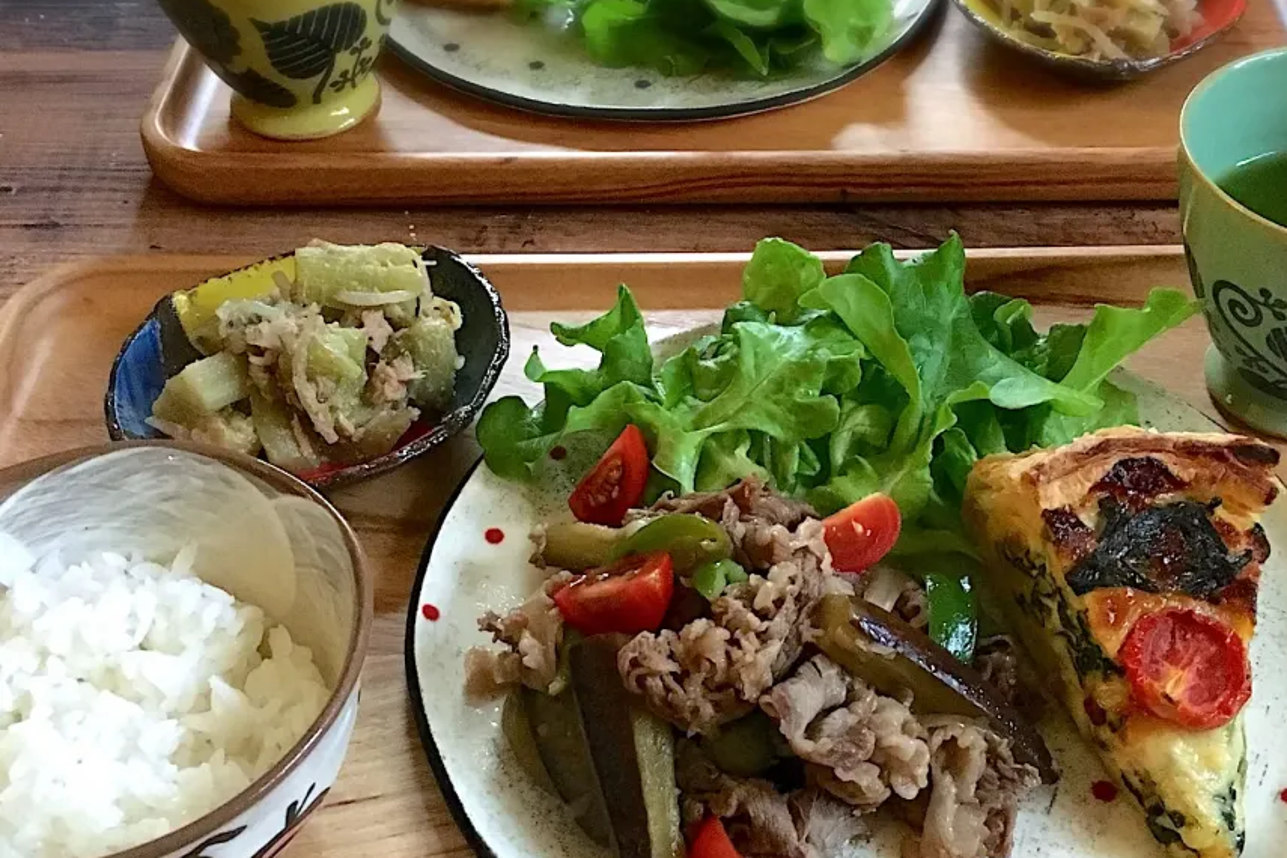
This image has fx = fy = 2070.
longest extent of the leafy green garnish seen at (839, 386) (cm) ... 17.6
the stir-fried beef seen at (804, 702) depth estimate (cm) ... 43.1
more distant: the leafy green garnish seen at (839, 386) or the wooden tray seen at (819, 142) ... wooden tray
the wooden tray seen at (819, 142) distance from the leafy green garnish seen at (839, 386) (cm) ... 14.5
